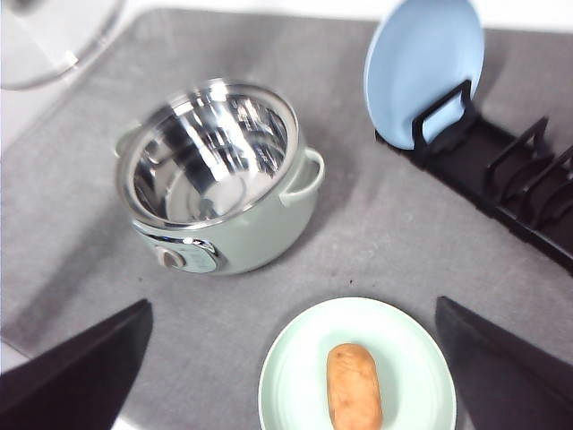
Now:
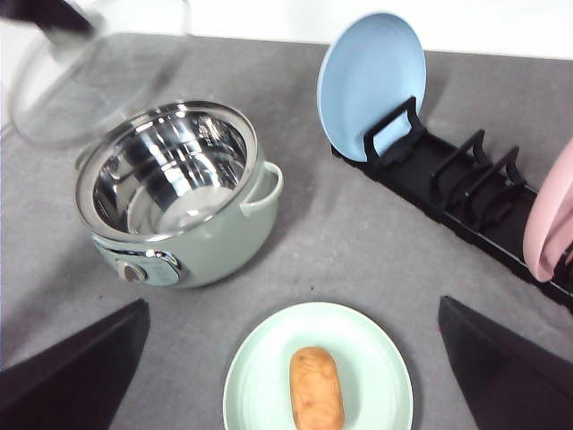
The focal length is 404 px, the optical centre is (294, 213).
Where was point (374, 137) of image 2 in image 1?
[423, 123]
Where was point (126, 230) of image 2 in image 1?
[165, 216]
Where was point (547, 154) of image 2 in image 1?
out of view
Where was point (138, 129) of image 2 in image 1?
[177, 112]
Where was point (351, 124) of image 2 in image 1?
[398, 109]
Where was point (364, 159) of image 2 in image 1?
[411, 147]
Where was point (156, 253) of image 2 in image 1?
[194, 241]
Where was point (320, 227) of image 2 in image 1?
[361, 218]
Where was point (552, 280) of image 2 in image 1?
out of view
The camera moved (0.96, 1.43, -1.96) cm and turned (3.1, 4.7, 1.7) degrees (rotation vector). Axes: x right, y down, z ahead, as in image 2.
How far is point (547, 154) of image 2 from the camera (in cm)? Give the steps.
Match in image 1: out of view, so can't triangulate
Depth ≈ 58.4 cm
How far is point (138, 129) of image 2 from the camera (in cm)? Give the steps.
Match in image 1: (177, 112)
Lens distortion: small
With the camera's turn undone = (177, 112) rotated by (-3.1, -4.7, -1.7) degrees = (139, 137)
Shift in y = 137 − 129 = 8 px, too small to triangulate
Depth ≈ 57.6 cm
